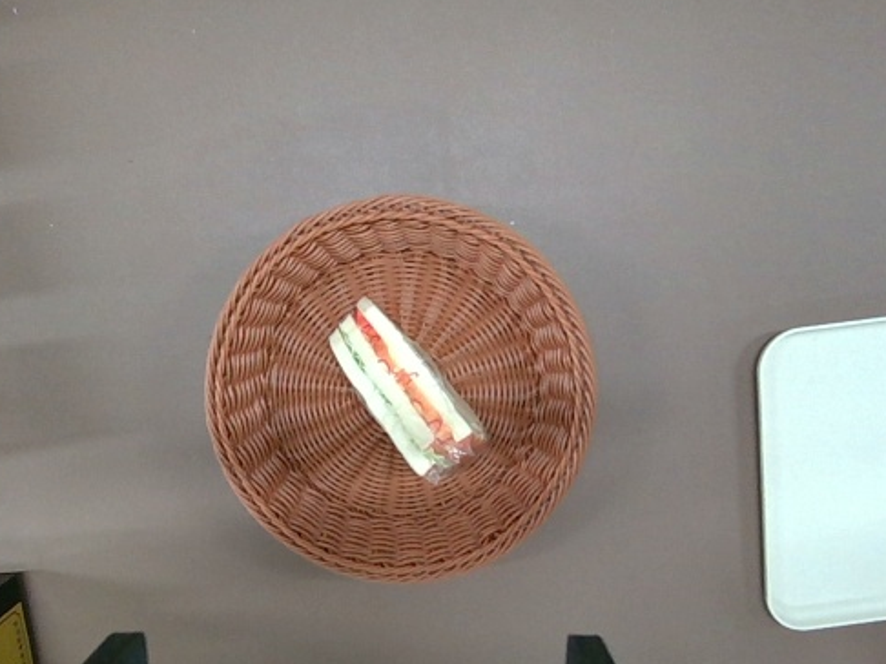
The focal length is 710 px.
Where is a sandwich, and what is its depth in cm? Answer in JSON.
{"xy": [405, 391], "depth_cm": 47.9}
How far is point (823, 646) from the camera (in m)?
0.625
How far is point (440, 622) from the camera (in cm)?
62.2
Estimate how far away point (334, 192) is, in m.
0.554
